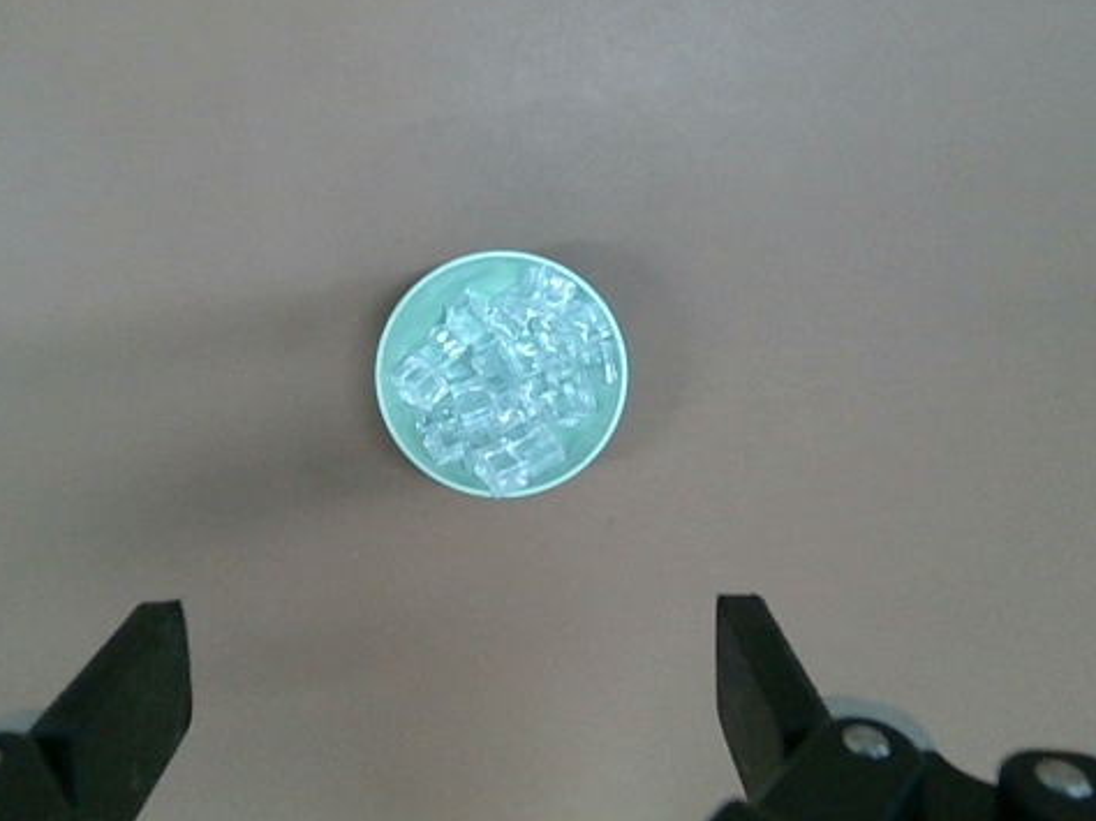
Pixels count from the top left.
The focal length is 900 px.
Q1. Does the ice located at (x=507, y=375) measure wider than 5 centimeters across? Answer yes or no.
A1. Yes

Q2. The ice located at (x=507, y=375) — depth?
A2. I'd say 19.0 inches.

